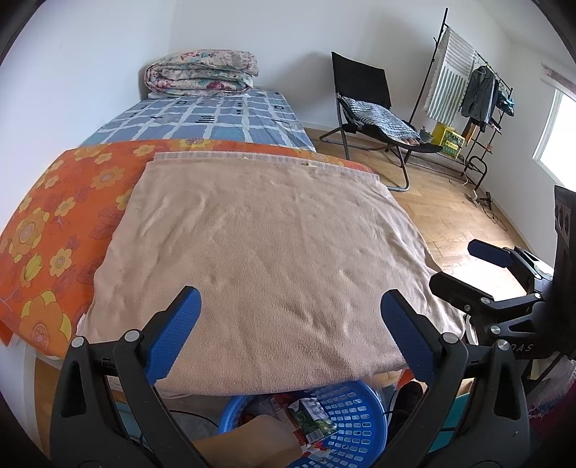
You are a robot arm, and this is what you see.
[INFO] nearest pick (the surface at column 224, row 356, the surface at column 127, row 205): The surface at column 224, row 356.
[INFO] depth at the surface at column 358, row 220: 46.8cm.
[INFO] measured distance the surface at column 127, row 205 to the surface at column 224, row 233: 23.4cm.
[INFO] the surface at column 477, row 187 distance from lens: 200.4cm.
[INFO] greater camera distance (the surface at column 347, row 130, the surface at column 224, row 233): The surface at column 347, row 130.
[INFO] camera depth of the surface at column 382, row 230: 46.9cm.
